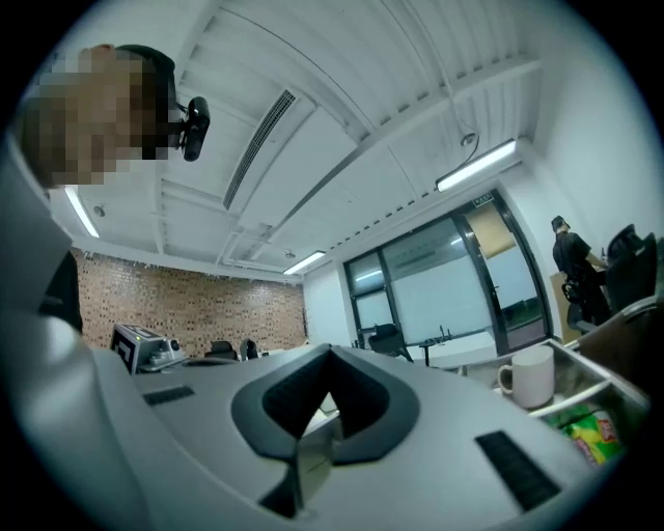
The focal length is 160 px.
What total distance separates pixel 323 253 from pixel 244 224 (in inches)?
59.29

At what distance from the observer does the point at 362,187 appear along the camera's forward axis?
2150mm

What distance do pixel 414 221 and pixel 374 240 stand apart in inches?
35.78

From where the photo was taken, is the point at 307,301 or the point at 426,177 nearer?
the point at 426,177

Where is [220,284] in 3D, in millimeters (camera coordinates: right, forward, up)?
(-2457, 3072, -465)

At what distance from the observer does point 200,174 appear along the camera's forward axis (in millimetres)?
1404

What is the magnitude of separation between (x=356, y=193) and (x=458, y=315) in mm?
2691

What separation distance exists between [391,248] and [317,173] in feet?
7.929

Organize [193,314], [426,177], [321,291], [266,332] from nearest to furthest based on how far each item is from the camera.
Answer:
[426,177] < [193,314] < [266,332] < [321,291]

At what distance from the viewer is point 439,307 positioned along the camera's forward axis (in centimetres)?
245.9

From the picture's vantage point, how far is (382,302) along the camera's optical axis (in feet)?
10.450

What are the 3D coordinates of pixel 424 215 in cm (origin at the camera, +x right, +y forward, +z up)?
(177.4, 262.6, 91.8)

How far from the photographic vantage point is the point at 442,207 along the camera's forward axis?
8.051 feet

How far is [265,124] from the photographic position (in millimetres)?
947

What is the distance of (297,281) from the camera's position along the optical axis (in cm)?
449.5

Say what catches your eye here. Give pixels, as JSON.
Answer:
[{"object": "mug", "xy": [532, 374]}]

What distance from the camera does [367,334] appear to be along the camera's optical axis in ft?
10.710

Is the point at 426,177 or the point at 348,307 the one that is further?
the point at 348,307
